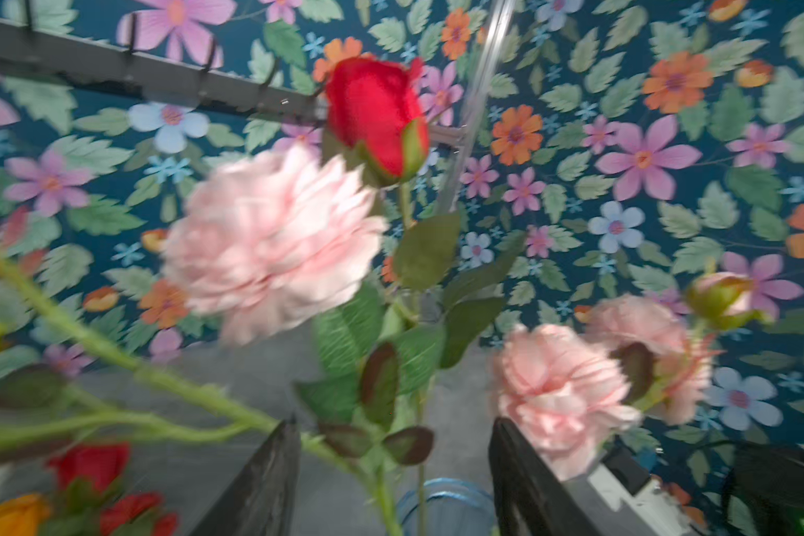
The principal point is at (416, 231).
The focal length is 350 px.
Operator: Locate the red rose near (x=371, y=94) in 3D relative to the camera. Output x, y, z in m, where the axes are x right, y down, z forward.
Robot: (-0.011, -0.052, 0.136)
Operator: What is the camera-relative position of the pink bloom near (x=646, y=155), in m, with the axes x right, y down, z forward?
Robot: (0.426, -0.135, 0.597)
